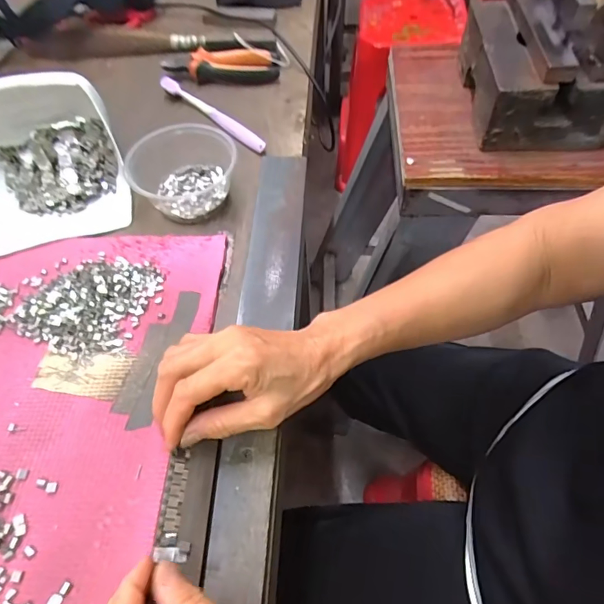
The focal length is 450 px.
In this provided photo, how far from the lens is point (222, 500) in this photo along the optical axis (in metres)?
0.315

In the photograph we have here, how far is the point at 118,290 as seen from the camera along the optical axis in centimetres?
39.5

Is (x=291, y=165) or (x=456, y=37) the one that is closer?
(x=291, y=165)

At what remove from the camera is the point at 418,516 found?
0.494 m

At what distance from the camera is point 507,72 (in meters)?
0.491

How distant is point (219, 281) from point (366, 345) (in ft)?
0.505

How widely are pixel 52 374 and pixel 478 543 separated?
379 millimetres

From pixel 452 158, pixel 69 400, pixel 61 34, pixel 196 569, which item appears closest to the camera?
pixel 196 569

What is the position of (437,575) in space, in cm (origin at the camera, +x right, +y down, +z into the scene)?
(13.0, 26.2, 43.2)

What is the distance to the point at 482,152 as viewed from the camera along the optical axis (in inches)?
21.70

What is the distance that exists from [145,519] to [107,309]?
0.573ft

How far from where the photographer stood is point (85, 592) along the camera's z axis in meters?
0.281

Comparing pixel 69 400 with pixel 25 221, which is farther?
pixel 25 221

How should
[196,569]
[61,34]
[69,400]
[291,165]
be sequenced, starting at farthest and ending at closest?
[61,34], [291,165], [69,400], [196,569]

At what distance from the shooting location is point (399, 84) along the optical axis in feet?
2.107

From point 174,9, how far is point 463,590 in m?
0.843

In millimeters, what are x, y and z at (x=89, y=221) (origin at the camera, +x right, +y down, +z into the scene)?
(-219, -83, 466)

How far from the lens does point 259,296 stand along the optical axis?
402 mm

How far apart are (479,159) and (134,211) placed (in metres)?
0.404

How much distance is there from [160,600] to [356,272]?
44.22 inches

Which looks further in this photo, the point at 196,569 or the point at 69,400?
the point at 69,400

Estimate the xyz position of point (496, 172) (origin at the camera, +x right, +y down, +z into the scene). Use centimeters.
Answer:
(22.7, -15.1, 52.7)

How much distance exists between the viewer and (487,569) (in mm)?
365
